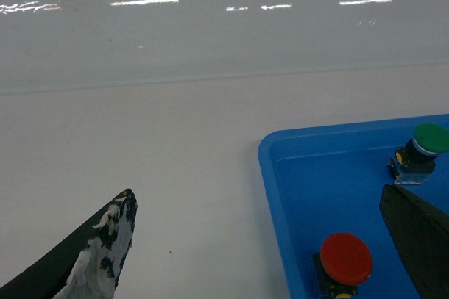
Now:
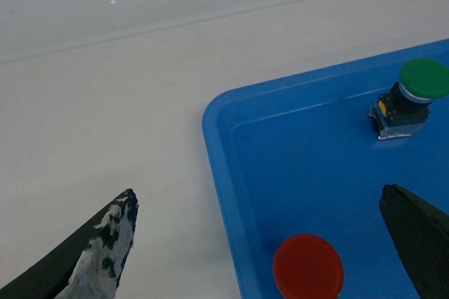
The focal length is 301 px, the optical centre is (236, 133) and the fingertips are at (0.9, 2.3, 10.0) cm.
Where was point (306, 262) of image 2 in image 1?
[346, 250]
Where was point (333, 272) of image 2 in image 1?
[365, 259]
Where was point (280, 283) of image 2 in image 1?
[326, 264]
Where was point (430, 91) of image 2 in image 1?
[436, 147]
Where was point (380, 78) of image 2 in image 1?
[396, 137]
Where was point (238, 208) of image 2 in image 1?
[286, 218]
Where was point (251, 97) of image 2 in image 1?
[297, 137]
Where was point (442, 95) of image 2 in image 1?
[445, 151]
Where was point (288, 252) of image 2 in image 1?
[332, 242]
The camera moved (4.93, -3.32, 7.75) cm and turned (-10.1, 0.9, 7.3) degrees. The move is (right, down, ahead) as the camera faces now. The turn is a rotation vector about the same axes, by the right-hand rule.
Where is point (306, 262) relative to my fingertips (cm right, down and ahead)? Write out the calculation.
In image 1: (346, 250)
Lens distortion: small
With the camera's turn undone = (346, 250) rotated by (10.1, -0.9, -7.3) degrees = (346, 178)
Disparity in y = 178 - 262 = -84 px
Pixels from centre = 178 - 133 = 45 px
Depth = (focal length * move down - pixels from centre * move ahead) / disparity = (301 * (-3.32) - 45 * 7.75) / (-84) = (-999.32 - 348.75) / (-84) = -1348.07 / (-84) = 16.0 cm
Right of the camera = (x - centre x) * depth / focal length = (306 - 236) * 16.0 / 301 = 3.7 cm
Down from the camera = (y - centre y) * depth / focal length = (262 - 133) * 16.0 / 301 = 6.9 cm
From the fingertips = (right, down, depth) - fingertips = (3.7, 6.9, 16.0) - (0.9, 2.3, 10.0) = (2.8, 4.6, 6.0) cm
Between the fingers? no
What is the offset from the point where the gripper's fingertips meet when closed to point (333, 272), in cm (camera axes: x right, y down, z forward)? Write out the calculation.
In image 1: (365, 259)
Lens distortion: small
With the camera's turn undone = (365, 259) rotated by (10.1, -0.9, -7.3) degrees = (364, 184)
Disparity in y = 184 - 272 = -88 px
Pixels from centre = 184 - 133 = 51 px
Depth = (focal length * move down - pixels from centre * move ahead) / disparity = (301 * (-3.32) - 51 * 7.75) / (-88) = (-999.32 - 395.25) / (-88) = -1394.57 / (-88) = 15.8 cm
Right of the camera = (x - centre x) * depth / focal length = (333 - 236) * 15.8 / 301 = 5.1 cm
Down from the camera = (y - centre y) * depth / focal length = (272 - 133) * 15.8 / 301 = 7.3 cm
From the fingertips = (right, down, depth) - fingertips = (5.1, 7.3, 15.8) - (0.9, 2.3, 10.0) = (4.2, 5.0, 5.8) cm
Between the fingers? no
